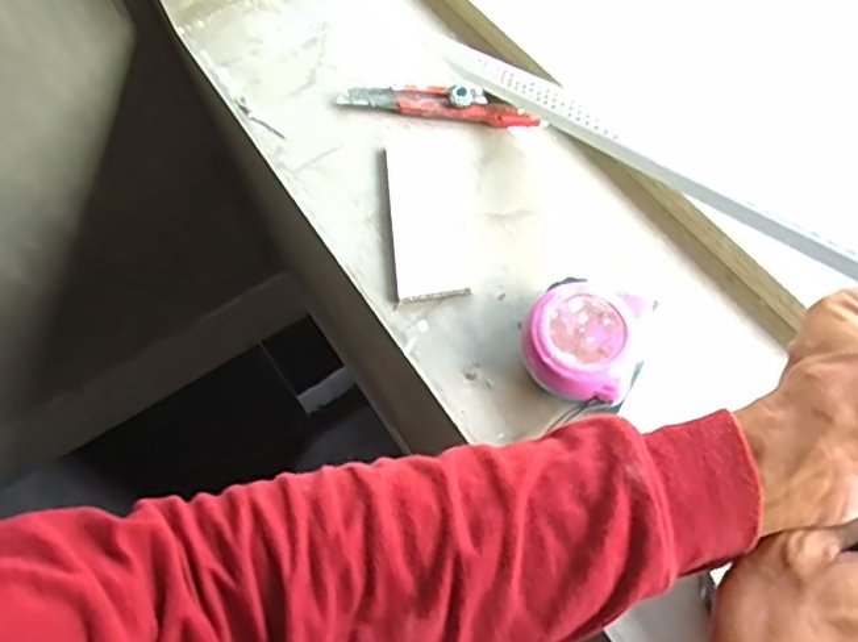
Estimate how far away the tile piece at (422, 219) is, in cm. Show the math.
Opposite edges: (422, 137), (437, 299)
True span parallel to the image plane: about 12.5 cm
Span in the image = sqrt((437 - 422)^2 + (299 - 137)^2) = 163 px
Focal length: about 760 px
Distance = focal length * true span / span in the image = 760 * 12.5 / 163 = 58.3 cm
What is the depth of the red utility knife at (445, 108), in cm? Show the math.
Opposite edges: (337, 95), (540, 120)
True span parallel to the image plane: about 17.1 cm
Span in the image = sqrt((540 - 337)^2 + (120 - 95)^2) = 205 px
Distance = focal length * true span / span in the image = 760 * 17.1 / 205 = 63.4 cm
